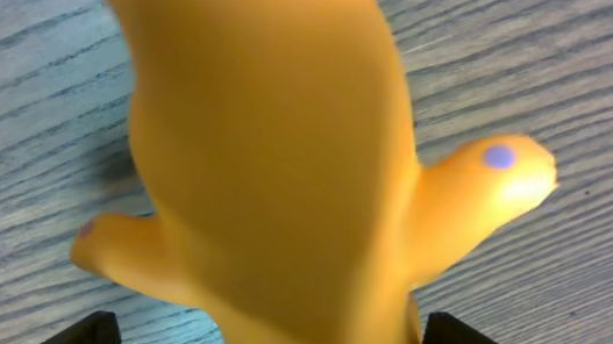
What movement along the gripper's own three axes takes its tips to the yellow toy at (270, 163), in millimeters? Right 1 millimeter; up 44 millimeters; forward 4 millimeters.
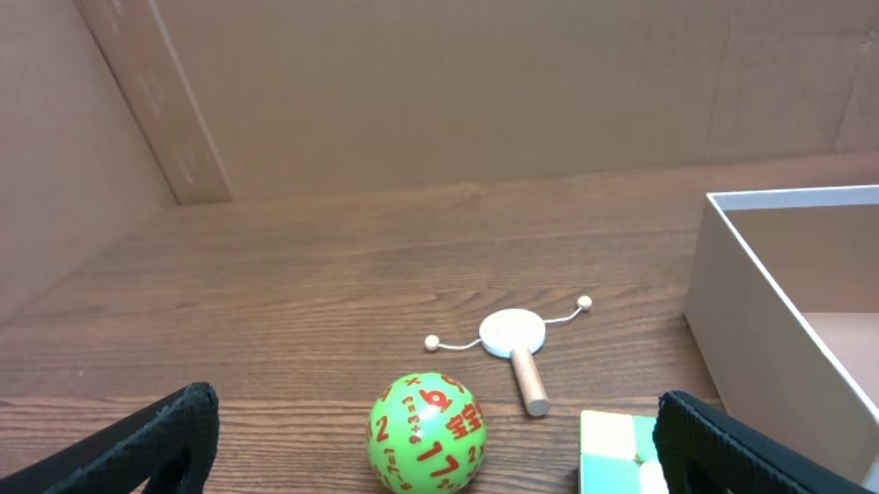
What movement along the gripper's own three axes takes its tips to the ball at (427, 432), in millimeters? Left 6 millimeters; down 104 millimeters; forward 84 millimeters.
